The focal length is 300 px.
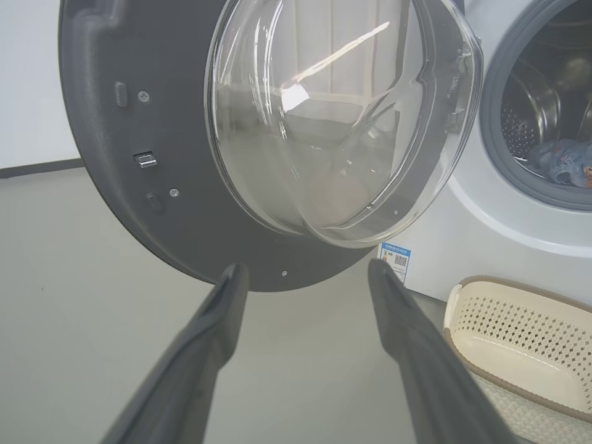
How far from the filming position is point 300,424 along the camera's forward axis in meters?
0.485

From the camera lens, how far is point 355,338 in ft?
2.001

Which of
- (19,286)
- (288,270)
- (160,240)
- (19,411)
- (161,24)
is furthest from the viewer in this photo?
(19,286)

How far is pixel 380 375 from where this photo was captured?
54.0cm

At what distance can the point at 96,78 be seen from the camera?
19.6 cm

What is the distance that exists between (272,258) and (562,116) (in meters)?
0.751

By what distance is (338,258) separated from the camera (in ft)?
1.404

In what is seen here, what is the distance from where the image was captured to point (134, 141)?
22.3 centimetres

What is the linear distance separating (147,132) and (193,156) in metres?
0.038

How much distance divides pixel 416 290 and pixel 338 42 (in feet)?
1.887

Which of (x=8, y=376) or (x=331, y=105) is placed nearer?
(x=331, y=105)

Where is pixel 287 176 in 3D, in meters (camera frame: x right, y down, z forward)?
(-0.007, -0.039, 0.257)

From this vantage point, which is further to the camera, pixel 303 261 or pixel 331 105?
pixel 303 261

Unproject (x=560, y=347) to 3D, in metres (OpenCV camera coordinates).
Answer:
(0.480, 0.229, 0.502)

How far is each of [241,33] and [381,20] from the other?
0.135 m

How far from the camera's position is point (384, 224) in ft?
1.158

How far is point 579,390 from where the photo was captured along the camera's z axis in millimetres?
469

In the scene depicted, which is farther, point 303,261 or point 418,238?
point 418,238

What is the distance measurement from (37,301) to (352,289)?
77.5 cm

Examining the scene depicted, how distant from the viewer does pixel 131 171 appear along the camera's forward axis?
0.229 m

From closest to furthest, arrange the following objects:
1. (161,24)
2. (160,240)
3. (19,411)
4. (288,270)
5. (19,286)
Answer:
(161,24)
(160,240)
(288,270)
(19,411)
(19,286)

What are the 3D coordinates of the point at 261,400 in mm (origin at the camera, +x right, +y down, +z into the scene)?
(-59, 308, 525)

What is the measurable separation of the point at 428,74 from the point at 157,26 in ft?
0.921
